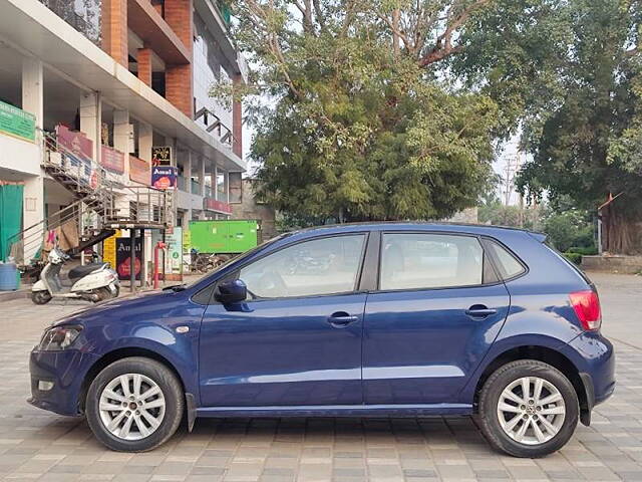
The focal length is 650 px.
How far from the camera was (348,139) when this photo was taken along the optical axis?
2286 centimetres

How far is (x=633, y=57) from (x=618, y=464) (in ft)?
87.5

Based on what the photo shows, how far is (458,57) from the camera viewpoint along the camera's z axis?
27734 mm

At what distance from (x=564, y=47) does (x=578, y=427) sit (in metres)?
23.7

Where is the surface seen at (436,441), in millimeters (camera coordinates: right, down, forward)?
(898, 1552, 5070)

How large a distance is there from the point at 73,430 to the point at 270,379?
1.89 meters

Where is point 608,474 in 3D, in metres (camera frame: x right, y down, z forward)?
(1.91, 1.55, 4.34)

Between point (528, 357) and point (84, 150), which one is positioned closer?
point (528, 357)

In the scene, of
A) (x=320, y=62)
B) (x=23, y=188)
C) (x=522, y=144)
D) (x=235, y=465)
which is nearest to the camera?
(x=235, y=465)

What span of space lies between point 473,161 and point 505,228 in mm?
18729

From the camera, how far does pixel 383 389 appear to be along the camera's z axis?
15.1 feet

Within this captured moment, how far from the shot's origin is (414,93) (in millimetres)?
23922

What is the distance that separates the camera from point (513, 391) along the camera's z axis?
466 cm

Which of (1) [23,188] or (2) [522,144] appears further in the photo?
(2) [522,144]

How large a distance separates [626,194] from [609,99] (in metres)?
4.89

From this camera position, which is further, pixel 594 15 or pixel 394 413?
pixel 594 15

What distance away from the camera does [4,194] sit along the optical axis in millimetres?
17828

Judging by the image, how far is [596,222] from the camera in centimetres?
5119

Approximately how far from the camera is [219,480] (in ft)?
13.9

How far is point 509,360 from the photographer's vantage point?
4.76m

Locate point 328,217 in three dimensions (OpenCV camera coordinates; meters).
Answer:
(0.32, -1.00, 27.80)

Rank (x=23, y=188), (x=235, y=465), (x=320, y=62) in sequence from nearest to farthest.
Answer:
1. (x=235, y=465)
2. (x=23, y=188)
3. (x=320, y=62)

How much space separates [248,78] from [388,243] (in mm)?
21856
